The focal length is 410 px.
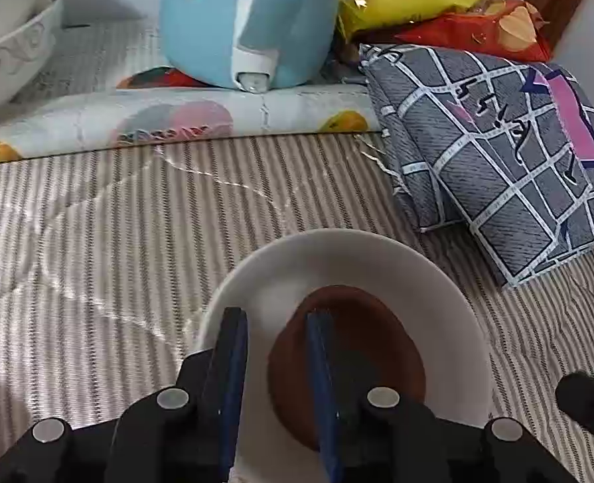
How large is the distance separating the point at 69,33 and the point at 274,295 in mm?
338

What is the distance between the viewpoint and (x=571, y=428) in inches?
8.30

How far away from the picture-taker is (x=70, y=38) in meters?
0.310

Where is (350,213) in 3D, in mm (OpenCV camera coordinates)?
(35, -18, 266)

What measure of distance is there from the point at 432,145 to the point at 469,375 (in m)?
0.145

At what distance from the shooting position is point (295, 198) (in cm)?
26.2

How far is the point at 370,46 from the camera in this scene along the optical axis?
27.0 cm

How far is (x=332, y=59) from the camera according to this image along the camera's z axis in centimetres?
34.7

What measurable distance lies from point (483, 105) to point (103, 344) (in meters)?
0.302

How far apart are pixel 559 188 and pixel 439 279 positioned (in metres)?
0.200

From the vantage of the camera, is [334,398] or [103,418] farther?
[103,418]

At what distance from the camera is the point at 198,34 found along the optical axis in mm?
259

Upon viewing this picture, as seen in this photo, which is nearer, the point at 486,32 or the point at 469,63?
the point at 469,63

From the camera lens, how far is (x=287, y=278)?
179 millimetres

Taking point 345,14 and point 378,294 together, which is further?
point 345,14

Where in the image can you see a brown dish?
[375,353]

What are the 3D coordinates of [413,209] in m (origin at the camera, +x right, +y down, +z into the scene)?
(0.080, -0.021, 0.270)

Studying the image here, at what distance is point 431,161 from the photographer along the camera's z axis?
0.815ft
